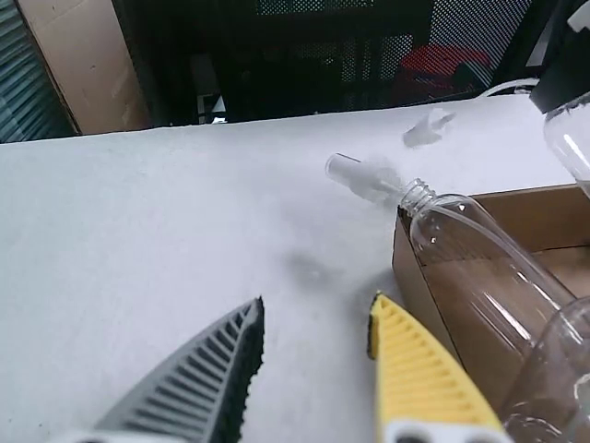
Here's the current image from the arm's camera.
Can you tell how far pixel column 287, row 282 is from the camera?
About 11.2in
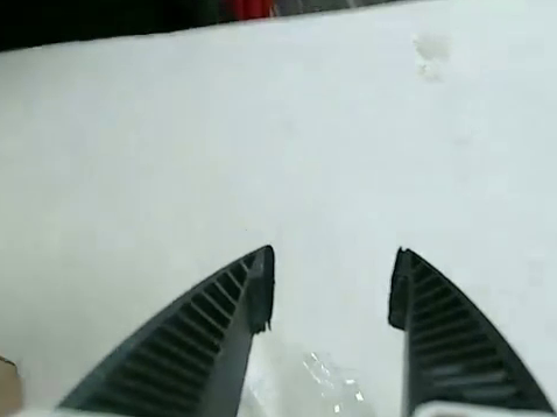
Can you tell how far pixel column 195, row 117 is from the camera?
About 14.8in
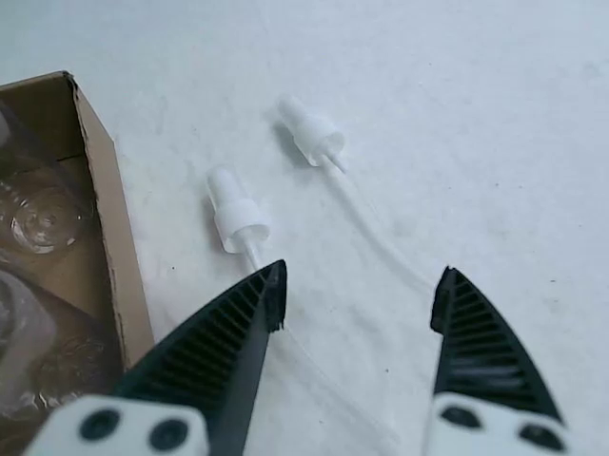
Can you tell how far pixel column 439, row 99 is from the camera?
About 11.1in
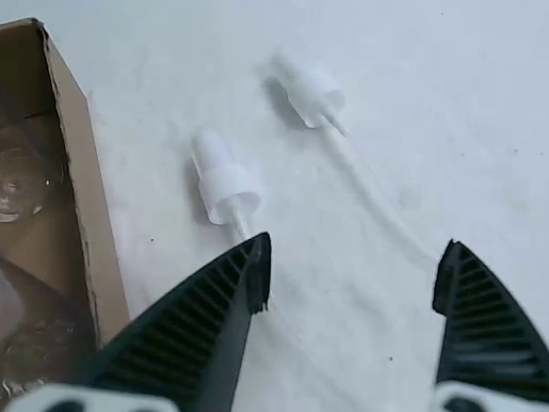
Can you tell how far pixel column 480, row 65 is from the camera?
About 10.5in
